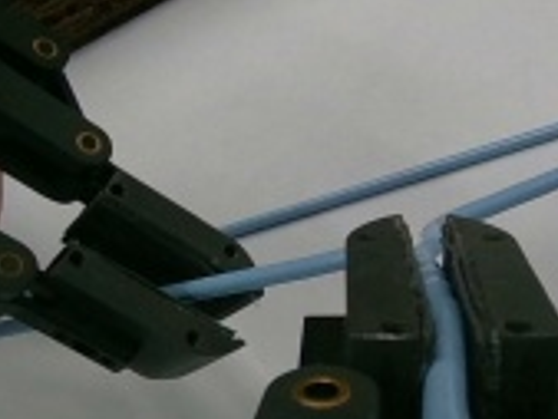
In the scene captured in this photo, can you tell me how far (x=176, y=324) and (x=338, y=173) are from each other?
107 millimetres

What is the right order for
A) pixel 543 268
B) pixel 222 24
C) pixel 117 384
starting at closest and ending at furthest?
pixel 543 268, pixel 117 384, pixel 222 24

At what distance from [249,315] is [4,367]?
0.077 metres

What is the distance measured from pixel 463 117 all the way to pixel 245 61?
0.107 meters

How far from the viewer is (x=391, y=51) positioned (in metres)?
0.280

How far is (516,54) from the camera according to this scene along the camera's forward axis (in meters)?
0.255

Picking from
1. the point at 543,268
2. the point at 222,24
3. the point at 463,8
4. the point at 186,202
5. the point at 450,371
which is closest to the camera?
the point at 450,371

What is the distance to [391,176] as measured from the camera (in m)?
0.228

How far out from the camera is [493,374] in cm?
7.5

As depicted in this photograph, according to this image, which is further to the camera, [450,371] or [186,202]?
[186,202]

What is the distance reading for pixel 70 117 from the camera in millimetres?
157

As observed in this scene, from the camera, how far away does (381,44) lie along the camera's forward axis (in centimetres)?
28.6

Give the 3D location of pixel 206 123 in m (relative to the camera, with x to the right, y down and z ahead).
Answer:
(-0.027, -0.033, 0.283)

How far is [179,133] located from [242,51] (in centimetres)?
5.4

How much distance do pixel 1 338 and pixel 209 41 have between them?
0.160 metres

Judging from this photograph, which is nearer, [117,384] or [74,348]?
[74,348]

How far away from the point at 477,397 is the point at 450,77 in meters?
0.196

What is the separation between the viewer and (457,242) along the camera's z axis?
104 mm

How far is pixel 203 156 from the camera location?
26.9 centimetres

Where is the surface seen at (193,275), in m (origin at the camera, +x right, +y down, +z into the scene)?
(-0.018, 0.014, 0.157)

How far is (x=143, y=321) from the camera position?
0.143 meters

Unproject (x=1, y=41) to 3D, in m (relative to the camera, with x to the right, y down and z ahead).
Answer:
(-0.056, -0.035, 0.156)

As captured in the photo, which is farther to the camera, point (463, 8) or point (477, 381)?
point (463, 8)
